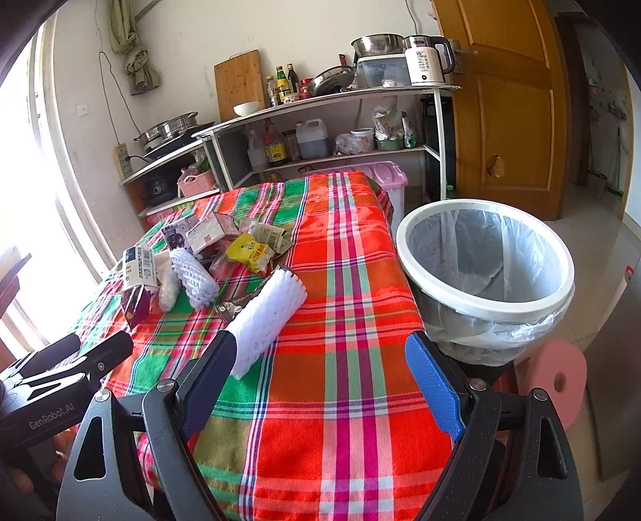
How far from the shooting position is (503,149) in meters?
0.866

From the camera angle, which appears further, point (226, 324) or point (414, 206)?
point (414, 206)

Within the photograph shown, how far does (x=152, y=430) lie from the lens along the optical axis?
4.7 centimetres

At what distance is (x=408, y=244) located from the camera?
0.947ft

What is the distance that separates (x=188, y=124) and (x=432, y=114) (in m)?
1.327

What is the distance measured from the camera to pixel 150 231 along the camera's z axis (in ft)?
1.864

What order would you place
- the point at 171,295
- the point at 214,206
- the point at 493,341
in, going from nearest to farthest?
the point at 493,341 < the point at 171,295 < the point at 214,206

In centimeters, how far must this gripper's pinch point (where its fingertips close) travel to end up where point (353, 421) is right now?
6.6

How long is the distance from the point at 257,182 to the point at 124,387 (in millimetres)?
1389

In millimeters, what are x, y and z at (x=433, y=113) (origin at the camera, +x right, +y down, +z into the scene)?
(611, -833, 1019)

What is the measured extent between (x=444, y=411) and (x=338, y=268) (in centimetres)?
20.8

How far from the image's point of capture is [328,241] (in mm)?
308

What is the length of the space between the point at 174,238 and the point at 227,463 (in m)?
0.302

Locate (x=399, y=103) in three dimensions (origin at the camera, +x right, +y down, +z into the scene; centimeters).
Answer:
(44.1, -91.2, 107.4)

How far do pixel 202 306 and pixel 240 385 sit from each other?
0.115m

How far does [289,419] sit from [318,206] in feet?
1.098

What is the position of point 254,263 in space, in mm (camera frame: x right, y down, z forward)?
(-73, -7, 276)

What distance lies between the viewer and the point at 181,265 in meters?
0.274

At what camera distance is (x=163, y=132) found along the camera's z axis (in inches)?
40.39

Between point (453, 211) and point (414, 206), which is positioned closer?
point (453, 211)

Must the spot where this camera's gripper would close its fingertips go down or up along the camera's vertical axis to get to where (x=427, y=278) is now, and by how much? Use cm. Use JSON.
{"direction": "up", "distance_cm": 2.9}

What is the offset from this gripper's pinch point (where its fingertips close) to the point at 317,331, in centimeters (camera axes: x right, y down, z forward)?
(-0.2, 1.5, 7.5)

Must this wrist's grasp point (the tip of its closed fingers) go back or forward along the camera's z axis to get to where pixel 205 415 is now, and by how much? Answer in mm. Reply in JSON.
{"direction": "back", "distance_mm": 55}

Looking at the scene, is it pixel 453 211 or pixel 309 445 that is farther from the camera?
pixel 453 211

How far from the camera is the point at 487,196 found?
104.0cm

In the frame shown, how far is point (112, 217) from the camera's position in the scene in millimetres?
1045

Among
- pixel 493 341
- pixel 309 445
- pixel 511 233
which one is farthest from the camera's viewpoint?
pixel 511 233
